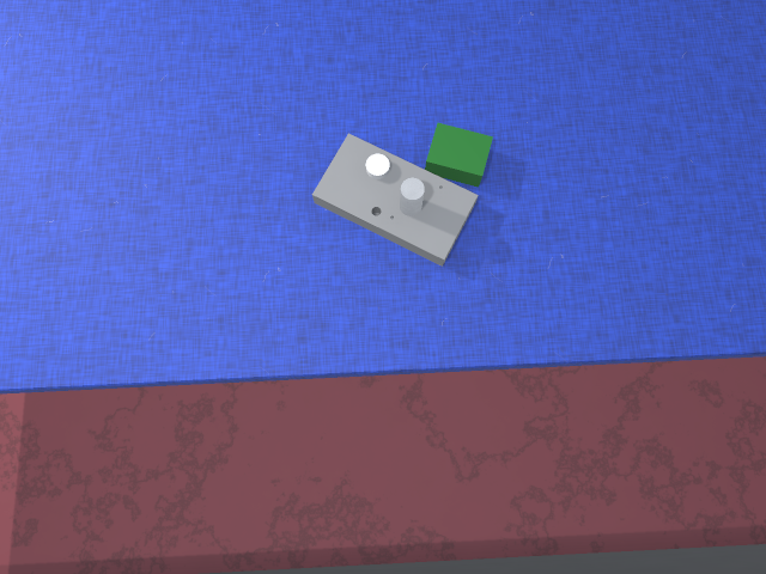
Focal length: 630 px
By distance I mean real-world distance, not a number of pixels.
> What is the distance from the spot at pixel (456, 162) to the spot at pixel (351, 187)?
12.8 cm
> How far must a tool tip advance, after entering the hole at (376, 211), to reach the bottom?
1.8 cm
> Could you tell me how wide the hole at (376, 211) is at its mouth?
1.1 cm
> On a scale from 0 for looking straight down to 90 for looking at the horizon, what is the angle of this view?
15°
